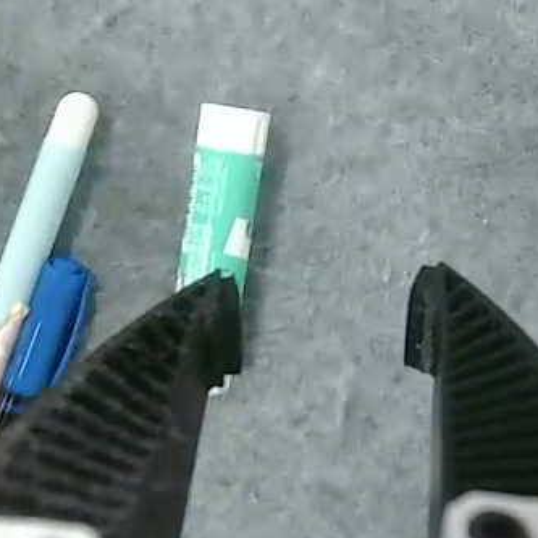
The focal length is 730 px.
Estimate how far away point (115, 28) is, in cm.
20.9
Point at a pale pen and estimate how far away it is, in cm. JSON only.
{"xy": [28, 257], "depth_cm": 20.5}
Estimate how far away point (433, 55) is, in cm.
21.3
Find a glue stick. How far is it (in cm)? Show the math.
Pixel: (222, 207)
Endpoints: (190, 195), (255, 205)
Apparent span = sqrt((255 - 190)^2 + (205 - 195)^2) = 66 px
True span ≈ 1.8 cm
Depth = focal length * true span / apparent span = 730 * 1.8 / 66 = 19.9 cm
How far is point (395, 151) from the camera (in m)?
0.216
